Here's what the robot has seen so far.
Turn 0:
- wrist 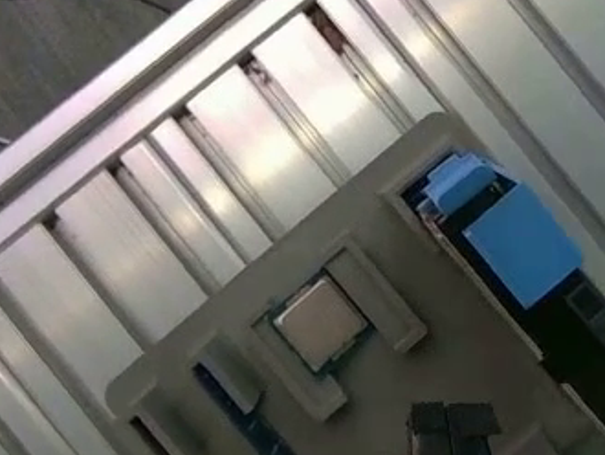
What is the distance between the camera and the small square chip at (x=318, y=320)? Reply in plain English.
Approximately 0.334 metres.
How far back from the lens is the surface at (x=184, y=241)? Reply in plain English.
It's 0.359 metres away.
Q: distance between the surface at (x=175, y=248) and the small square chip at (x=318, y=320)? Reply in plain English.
approx 0.079 metres
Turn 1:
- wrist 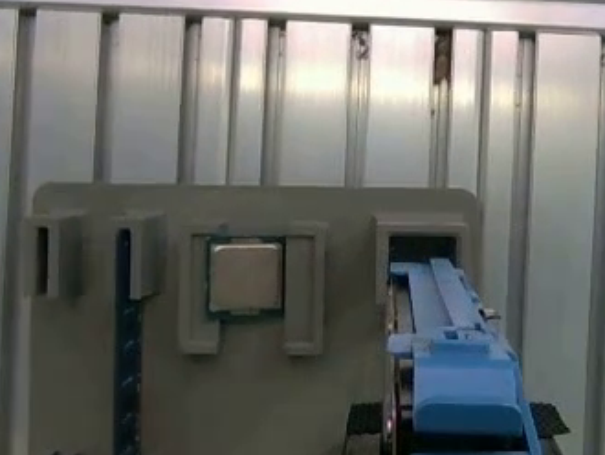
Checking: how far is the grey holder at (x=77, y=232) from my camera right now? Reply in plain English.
0.349 metres or so.
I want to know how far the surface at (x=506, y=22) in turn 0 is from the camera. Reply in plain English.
The surface at (x=506, y=22) in turn 0 sits about 0.333 metres away.
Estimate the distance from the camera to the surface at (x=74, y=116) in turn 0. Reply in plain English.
Depth: 0.359 metres.
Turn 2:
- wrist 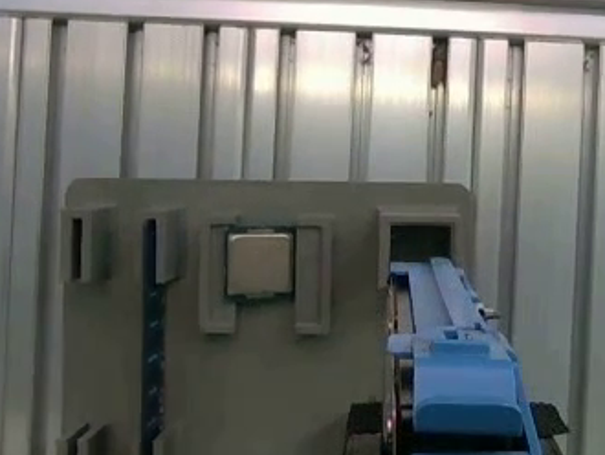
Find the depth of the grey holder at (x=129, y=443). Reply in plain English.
Its depth is about 0.392 metres.
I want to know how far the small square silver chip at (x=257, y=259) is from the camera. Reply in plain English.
It's about 0.370 metres away.
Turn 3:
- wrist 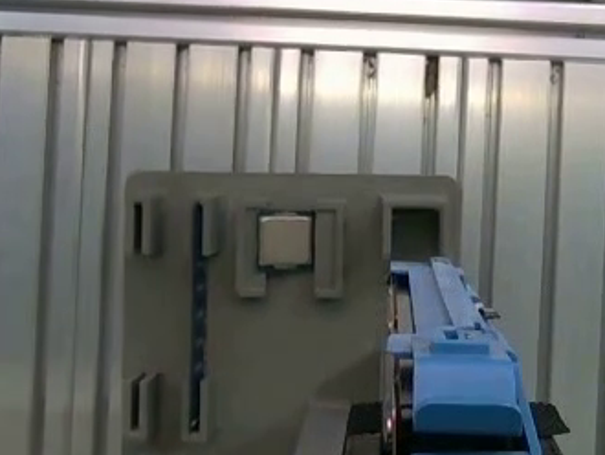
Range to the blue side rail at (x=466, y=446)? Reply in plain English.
0.124 metres or so.
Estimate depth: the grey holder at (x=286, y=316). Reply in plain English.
Roughly 0.464 metres from the viewpoint.
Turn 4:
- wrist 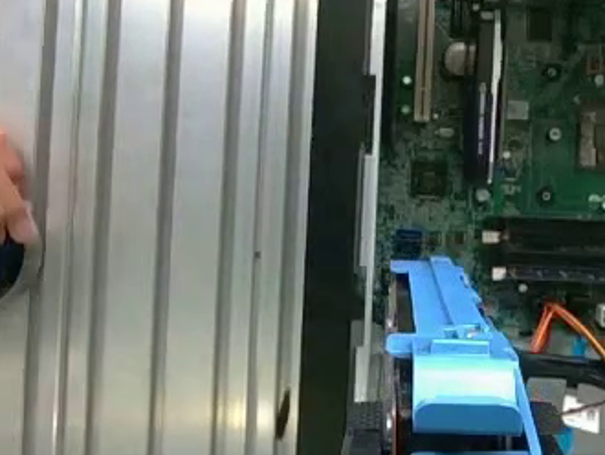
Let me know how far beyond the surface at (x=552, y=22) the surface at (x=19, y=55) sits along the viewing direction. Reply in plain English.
The surface at (x=19, y=55) is 0.065 metres farther back.
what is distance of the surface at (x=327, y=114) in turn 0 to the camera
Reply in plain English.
Around 0.346 metres.
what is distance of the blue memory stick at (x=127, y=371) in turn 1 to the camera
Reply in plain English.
Around 0.342 metres.
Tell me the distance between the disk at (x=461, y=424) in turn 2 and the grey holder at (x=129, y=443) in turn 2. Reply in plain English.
Just about 0.301 metres.
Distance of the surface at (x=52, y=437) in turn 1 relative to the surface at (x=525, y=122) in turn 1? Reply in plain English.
About 0.266 metres, straight-line.
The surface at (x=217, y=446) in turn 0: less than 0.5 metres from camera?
yes
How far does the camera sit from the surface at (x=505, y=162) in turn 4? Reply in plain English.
0.425 metres.
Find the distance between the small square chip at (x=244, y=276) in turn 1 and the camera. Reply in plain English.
Maybe 0.337 metres.
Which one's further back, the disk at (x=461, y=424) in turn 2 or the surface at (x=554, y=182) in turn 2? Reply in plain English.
The surface at (x=554, y=182) in turn 2, it's more distant.
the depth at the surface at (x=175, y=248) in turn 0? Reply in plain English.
About 0.360 metres from the camera.
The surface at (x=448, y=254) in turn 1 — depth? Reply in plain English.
Depth: 0.302 metres.
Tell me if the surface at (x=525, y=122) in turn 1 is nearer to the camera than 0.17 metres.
no
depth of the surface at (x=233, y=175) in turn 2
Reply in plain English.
I'd say 0.387 metres.
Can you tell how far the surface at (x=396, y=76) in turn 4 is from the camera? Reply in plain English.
That's 0.425 metres.
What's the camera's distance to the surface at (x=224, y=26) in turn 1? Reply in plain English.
Somewhere near 0.349 metres.
